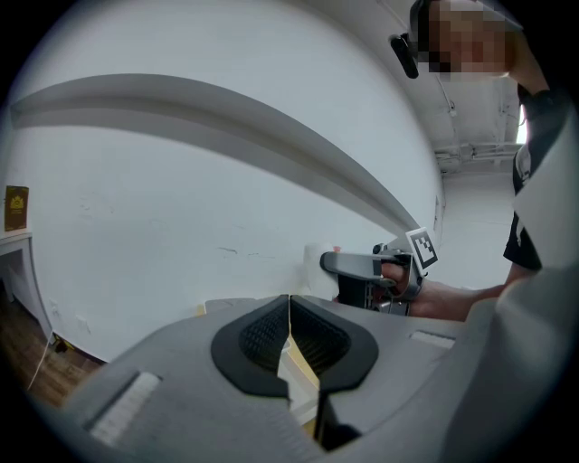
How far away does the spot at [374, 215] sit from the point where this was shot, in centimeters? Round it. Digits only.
98
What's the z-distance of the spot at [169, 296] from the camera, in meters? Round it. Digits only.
0.41
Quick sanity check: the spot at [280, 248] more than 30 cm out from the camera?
Yep
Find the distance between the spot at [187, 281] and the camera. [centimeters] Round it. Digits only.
45
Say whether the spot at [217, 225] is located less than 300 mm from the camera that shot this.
Nope
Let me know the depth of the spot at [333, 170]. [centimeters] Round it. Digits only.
73
